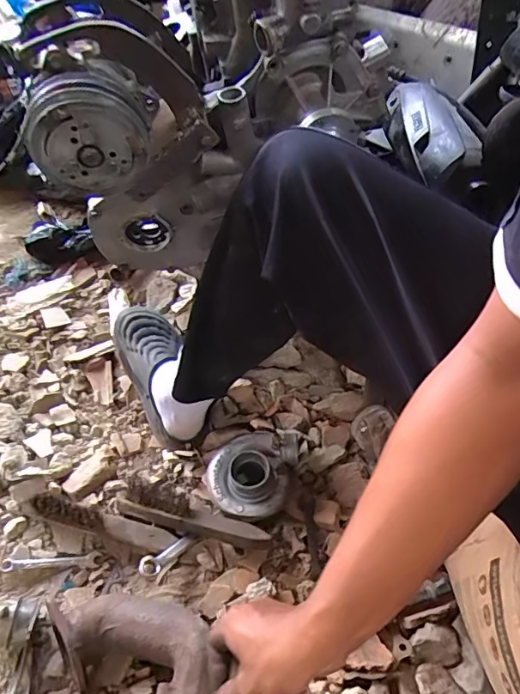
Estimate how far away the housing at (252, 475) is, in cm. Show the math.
Opposite edges: (207, 465), (296, 465)
True size: about 13.6 cm
Size in the image = 296 - 207 = 89 px
Focal length: about 490 px
Distance from the camera = focal length * true size / size in the image = 490 * 13.6 / 89 = 74.9 cm
